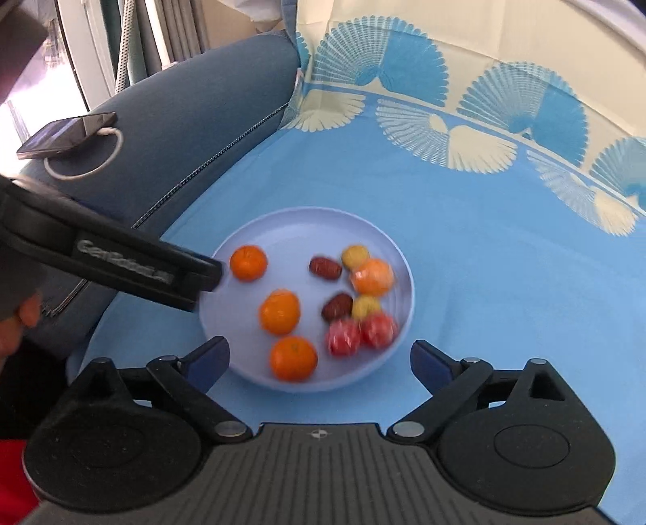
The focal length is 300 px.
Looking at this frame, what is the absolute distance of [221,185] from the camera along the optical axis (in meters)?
0.39

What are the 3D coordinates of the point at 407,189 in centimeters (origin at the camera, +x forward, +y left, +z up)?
(39.2, -12.0, 11.2)

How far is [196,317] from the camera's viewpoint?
0.28m

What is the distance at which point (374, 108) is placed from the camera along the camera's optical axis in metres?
0.52

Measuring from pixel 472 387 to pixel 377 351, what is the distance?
0.549 ft

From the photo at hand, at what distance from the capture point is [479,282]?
11.59 inches

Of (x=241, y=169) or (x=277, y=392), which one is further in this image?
(x=241, y=169)

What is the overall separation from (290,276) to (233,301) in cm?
6.2

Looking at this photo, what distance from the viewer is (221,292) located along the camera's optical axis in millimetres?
290

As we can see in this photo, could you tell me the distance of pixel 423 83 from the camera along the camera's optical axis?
0.46 meters

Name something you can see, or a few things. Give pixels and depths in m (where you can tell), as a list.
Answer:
- wrapped orange [280, 312]: 0.250 m
- white cable [87, 172]
- phone [69, 131]
- pale blue plate [291, 230]: 0.333 m

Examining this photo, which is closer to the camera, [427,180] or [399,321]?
[399,321]

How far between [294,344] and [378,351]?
0.220 ft

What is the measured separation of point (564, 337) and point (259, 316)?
32.1cm

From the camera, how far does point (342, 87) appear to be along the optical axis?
20.27 inches

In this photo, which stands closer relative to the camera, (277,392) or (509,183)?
(277,392)

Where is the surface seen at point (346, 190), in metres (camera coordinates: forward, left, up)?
(0.393, -0.034, 0.108)

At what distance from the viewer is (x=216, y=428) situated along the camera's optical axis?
0.06m
